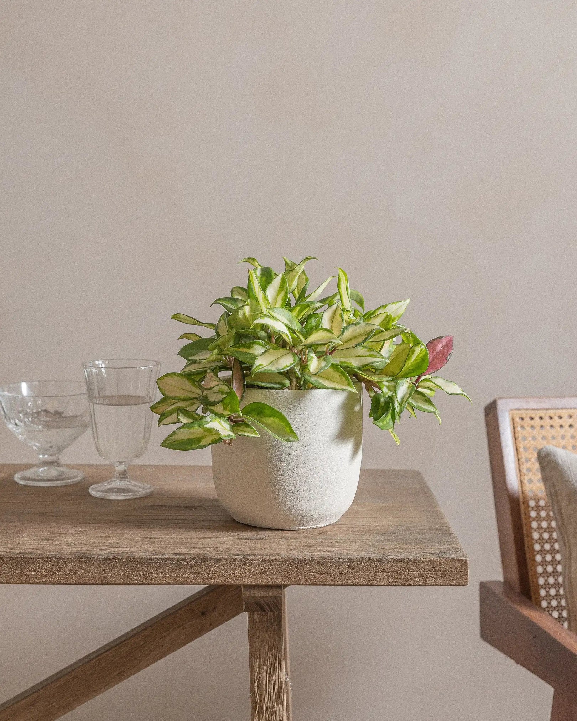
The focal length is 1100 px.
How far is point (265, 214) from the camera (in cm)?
173.6
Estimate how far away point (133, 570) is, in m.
1.036
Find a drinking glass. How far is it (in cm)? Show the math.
Position in the image: (120, 419)
Endpoints: (120, 498), (122, 358)
Size in pixels = √((122 - 120)² + (498 - 358)²) = 140 px
Actual size ≈ 15.7 cm
Distance = focal length × actual size / size in pixels = 1100 × 15.7 / 140 = 123.4 cm
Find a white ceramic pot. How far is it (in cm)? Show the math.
Position in the image: (294, 465)
Endpoints: (230, 514), (361, 406)
Size in pixels = √((361 - 230)² + (514 - 406)²) = 170 px
Actual size ≈ 17.0 cm
Distance = focal length × actual size / size in pixels = 1100 × 17.0 / 170 = 110.0 cm
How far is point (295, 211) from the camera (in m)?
1.732
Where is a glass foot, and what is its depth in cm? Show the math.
Position in the image: (48, 476)
Endpoints: (14, 476), (83, 475)
Size in pixels = √((83 - 14)² + (476 - 475)²) = 69 px
Actual size ≈ 8.5 cm
Distance = focal length × actual size / size in pixels = 1100 × 8.5 / 69 = 135.5 cm
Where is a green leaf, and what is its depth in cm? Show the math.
Position in the image: (192, 437)
Endpoints: (160, 444), (219, 433)
Size in pixels = √((219 - 160)² + (444 - 433)²) = 60 px
Actual size ≈ 5.8 cm
Distance = focal length × actual size / size in pixels = 1100 × 5.8 / 60 = 106.3 cm
